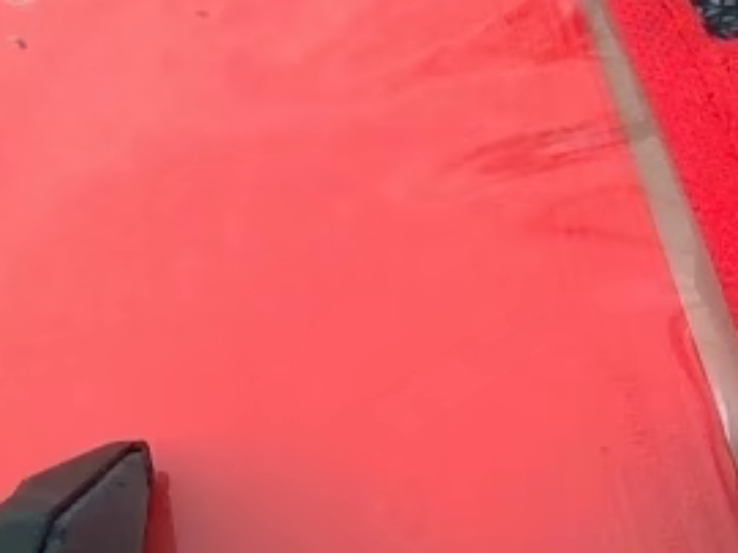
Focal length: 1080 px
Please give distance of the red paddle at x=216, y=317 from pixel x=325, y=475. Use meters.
0.027
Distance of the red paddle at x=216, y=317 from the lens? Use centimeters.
13.7
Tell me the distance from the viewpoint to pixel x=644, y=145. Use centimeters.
14.4
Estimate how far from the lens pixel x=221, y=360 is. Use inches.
5.2
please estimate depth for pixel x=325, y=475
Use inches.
4.8
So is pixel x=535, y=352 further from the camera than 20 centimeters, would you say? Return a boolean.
false
